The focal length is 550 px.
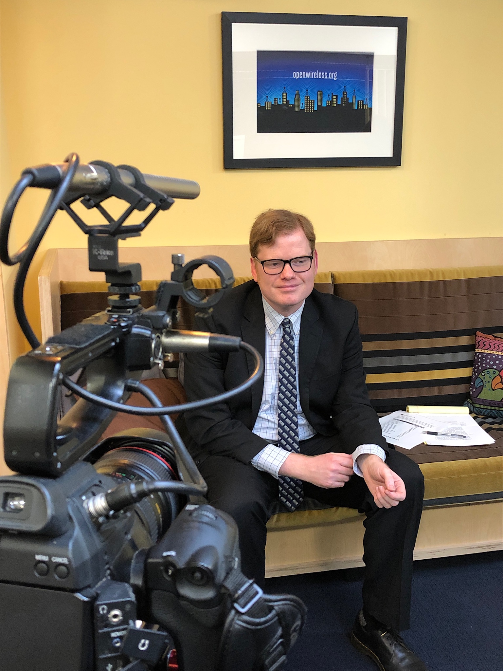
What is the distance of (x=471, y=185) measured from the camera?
2.42 meters

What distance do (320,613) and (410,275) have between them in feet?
4.07

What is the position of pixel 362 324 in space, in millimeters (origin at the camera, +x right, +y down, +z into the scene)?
(418, -41, 2086)

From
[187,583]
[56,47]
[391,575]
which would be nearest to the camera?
[187,583]

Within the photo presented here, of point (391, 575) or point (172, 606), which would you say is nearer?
point (172, 606)

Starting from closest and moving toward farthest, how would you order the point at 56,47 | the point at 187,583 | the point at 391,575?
the point at 187,583, the point at 391,575, the point at 56,47

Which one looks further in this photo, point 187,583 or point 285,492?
point 285,492

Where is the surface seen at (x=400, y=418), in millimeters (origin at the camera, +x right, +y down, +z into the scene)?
(546, 303, 2033)

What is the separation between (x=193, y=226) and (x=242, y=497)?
1.20 metres

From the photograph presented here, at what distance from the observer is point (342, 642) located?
1.57 m

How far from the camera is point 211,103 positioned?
217 centimetres

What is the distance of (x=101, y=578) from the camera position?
545mm

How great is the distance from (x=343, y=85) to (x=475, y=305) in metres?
1.02

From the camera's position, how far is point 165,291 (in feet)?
2.34

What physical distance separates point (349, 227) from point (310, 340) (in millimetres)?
868

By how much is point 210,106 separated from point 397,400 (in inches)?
53.0

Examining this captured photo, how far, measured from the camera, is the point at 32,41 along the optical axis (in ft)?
6.62

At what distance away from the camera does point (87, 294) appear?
77.2 inches

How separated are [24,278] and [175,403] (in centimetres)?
125

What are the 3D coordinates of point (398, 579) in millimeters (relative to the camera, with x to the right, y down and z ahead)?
(386, 640, 1455)

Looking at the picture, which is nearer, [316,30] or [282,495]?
[282,495]

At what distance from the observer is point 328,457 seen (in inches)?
59.3

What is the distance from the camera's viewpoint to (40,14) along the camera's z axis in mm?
2000
